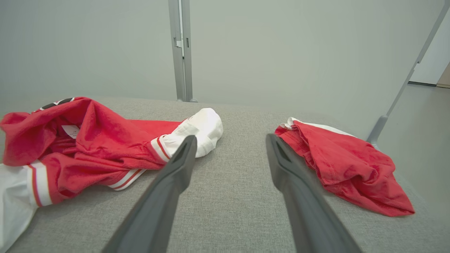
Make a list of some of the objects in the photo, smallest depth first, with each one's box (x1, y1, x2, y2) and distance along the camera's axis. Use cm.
- red cloth: [275, 121, 415, 216]; 21.7 cm
- red cloth: [0, 97, 180, 206]; 25.8 cm

